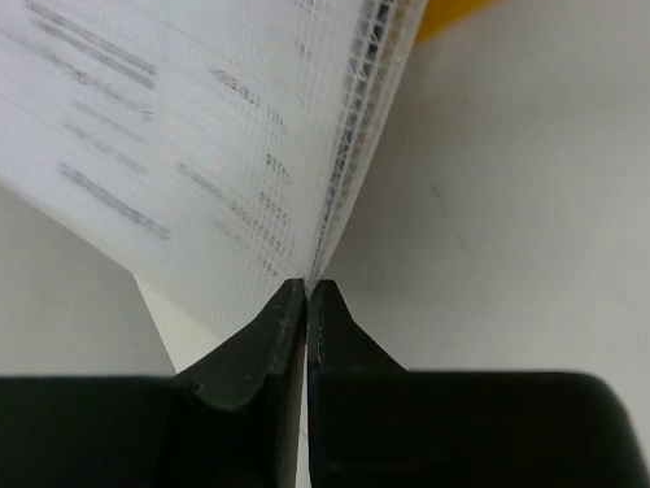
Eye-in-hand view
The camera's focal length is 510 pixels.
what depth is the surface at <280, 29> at 5.5 in
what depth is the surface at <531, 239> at 5.2 in
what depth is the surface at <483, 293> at 5.8 in
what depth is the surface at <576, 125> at 4.5 in
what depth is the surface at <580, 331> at 5.3 in
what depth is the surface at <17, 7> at 7.6 in
